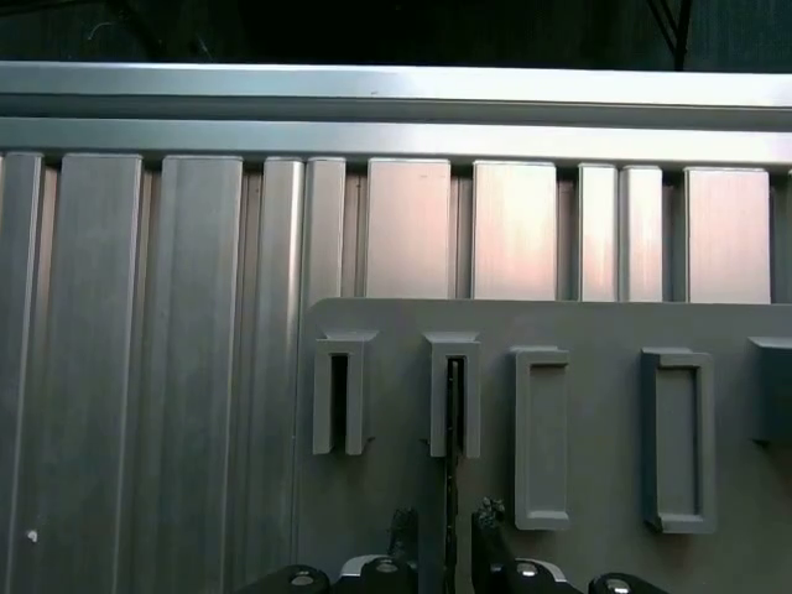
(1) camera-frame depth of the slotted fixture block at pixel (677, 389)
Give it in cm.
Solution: Approximately 16.6 cm.
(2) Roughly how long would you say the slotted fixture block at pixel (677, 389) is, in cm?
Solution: Approximately 6.1 cm.
